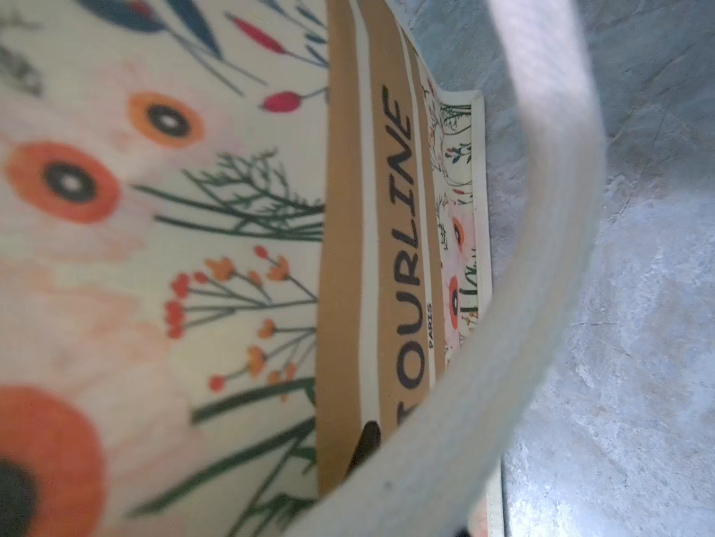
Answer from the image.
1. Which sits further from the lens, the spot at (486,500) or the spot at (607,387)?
the spot at (486,500)
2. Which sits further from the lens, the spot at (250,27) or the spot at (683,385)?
the spot at (683,385)
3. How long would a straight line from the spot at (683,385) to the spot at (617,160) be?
13.4 centimetres
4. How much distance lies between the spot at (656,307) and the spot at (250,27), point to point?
23.9 centimetres
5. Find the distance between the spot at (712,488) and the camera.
14.6 centimetres
